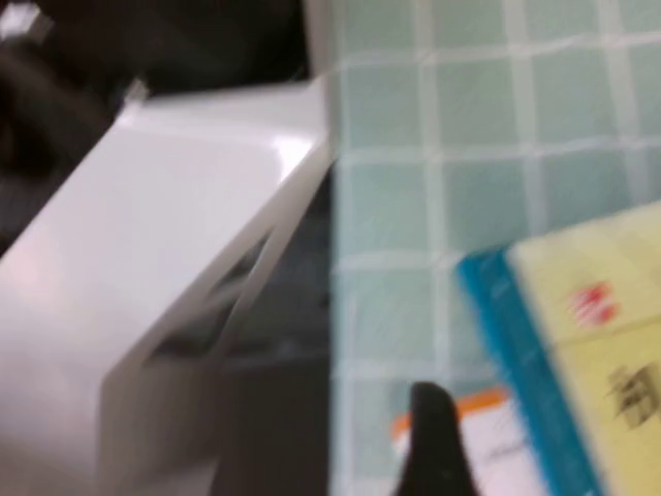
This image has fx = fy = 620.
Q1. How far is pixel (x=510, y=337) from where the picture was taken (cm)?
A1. From the lens, pixel (x=510, y=337) is about 20 cm away.

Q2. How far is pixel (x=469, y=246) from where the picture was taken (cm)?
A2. From the lens, pixel (x=469, y=246) is about 25 cm away.

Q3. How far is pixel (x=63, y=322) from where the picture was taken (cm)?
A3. From the lens, pixel (x=63, y=322) is about 31 cm away.

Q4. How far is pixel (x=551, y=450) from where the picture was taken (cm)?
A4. From the lens, pixel (x=551, y=450) is about 19 cm away.

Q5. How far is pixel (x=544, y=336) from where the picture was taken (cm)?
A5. From the lens, pixel (x=544, y=336) is about 20 cm away.

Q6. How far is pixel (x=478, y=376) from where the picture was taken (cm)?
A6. From the lens, pixel (x=478, y=376) is about 24 cm away.

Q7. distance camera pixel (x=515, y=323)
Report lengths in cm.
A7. Relative to the camera, pixel (x=515, y=323) sits at a depth of 20 cm.

